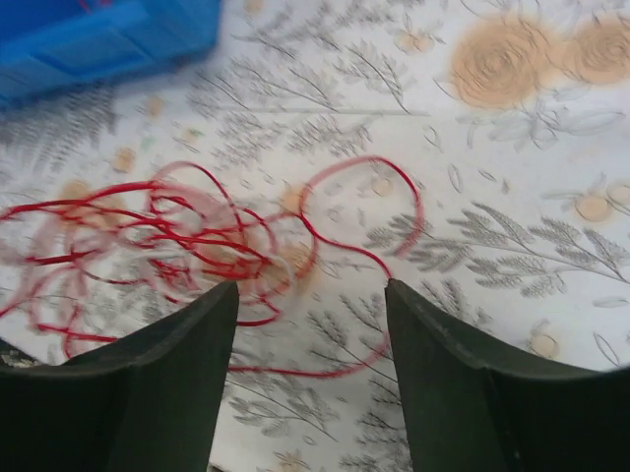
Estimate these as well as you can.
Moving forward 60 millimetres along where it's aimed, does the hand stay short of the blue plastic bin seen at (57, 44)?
yes

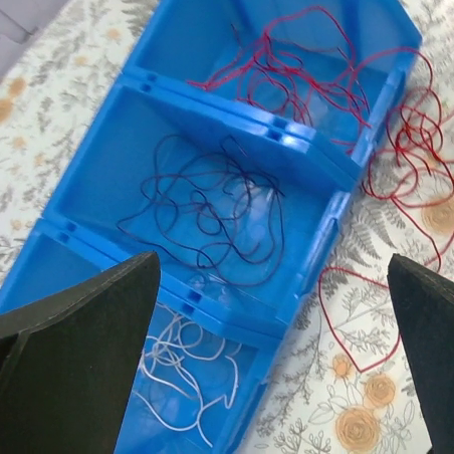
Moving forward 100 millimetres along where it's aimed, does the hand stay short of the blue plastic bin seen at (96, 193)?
yes

